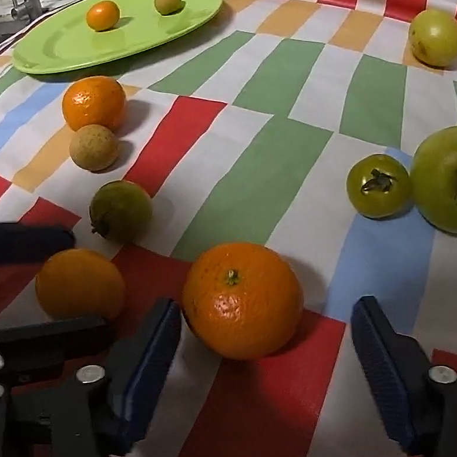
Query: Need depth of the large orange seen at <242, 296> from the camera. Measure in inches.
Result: About 4.3 in
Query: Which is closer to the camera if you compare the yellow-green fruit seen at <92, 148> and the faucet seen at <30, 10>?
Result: The yellow-green fruit
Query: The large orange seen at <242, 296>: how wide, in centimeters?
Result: About 4.0 cm
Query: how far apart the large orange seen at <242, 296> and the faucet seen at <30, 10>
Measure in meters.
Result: About 0.570 m
